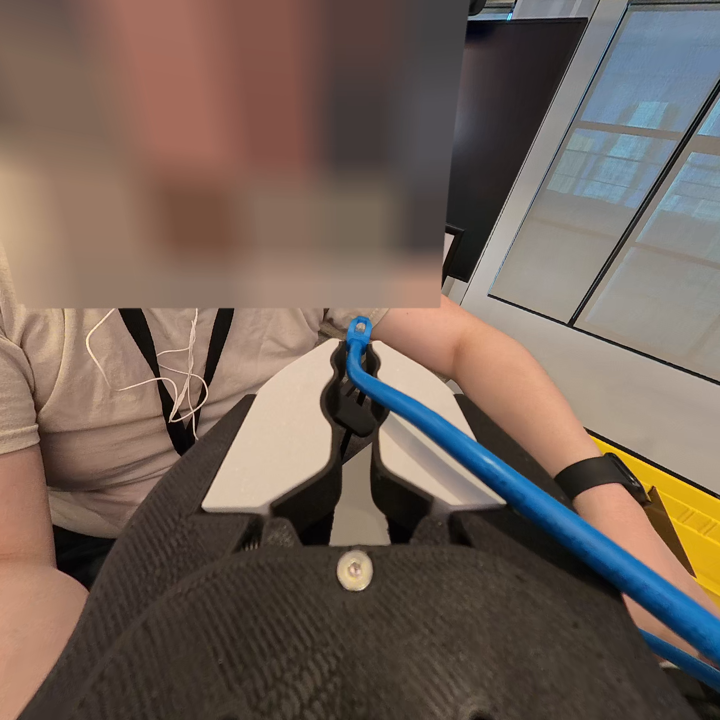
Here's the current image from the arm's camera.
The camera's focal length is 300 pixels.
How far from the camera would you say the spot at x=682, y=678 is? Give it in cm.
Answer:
That's 14.2cm.
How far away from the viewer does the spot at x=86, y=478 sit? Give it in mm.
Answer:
292mm from the camera.
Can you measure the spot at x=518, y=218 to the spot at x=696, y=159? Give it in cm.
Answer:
Just about 106.3cm.
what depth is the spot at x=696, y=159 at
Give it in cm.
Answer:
Roughly 202.4cm.
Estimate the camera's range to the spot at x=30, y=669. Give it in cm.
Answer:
Depth: 13.7cm.
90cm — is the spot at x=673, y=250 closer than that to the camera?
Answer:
no
